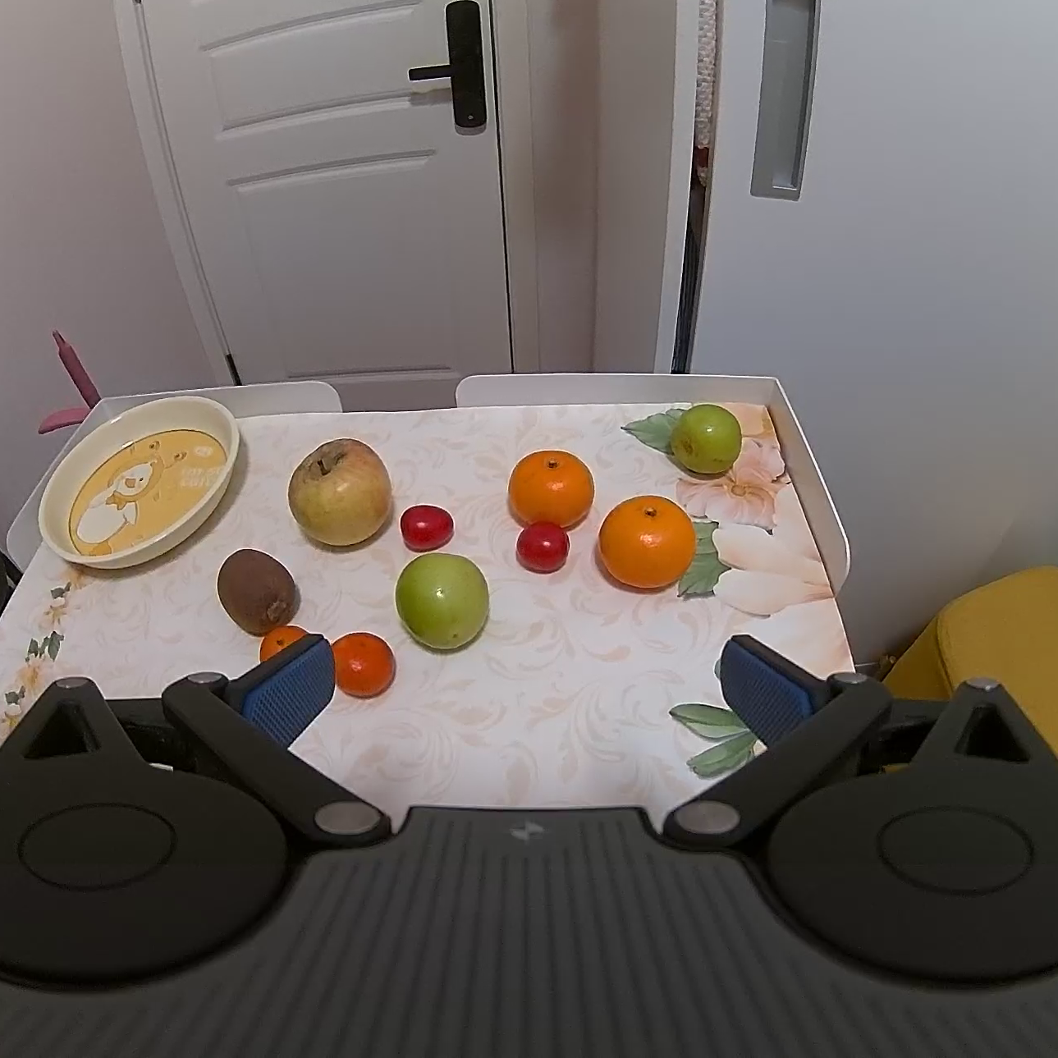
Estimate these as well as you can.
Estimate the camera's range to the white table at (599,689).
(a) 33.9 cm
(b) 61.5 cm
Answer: a
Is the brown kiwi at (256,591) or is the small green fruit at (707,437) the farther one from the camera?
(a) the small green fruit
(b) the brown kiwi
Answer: a
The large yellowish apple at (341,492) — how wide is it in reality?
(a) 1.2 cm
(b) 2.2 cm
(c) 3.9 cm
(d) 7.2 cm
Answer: d
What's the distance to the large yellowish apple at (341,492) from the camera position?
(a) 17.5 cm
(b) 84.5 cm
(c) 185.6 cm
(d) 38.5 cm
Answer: d
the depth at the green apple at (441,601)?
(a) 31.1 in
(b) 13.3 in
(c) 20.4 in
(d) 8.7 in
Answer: b
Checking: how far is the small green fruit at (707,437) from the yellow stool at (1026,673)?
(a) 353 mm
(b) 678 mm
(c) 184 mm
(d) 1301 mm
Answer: b
